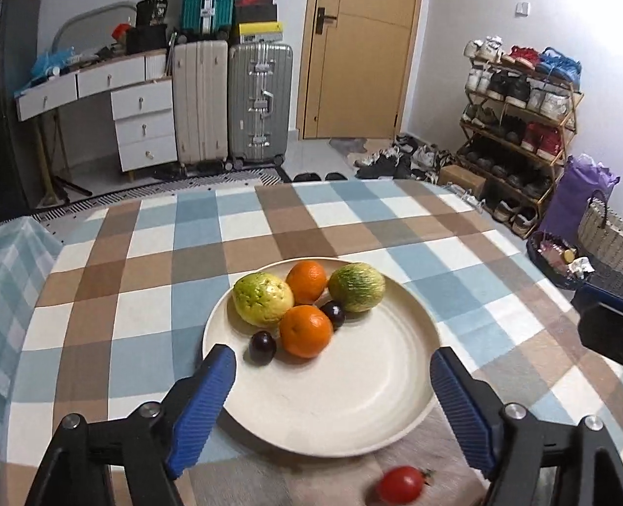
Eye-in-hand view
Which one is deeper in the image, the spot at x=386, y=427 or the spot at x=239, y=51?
The spot at x=239, y=51

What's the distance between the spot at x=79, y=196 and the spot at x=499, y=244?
202.4 cm

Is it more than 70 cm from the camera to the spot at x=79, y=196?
Yes

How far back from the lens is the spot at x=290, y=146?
210.1 cm

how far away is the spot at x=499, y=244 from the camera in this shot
41.5 cm

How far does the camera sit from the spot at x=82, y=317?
25.3 cm

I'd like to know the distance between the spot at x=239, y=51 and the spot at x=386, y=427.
167.4 cm

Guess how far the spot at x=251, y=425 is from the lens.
17.3 cm

